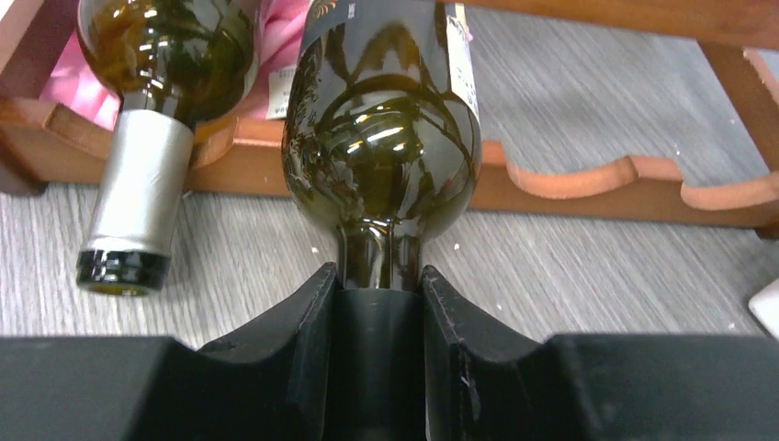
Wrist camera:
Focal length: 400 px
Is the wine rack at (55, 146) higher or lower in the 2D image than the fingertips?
Higher.

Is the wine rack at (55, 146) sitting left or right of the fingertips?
Left.

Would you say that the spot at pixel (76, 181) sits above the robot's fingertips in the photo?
Yes.

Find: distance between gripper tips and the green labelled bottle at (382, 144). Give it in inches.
About 2.0 in.

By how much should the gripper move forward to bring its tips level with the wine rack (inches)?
About 1.8 in.

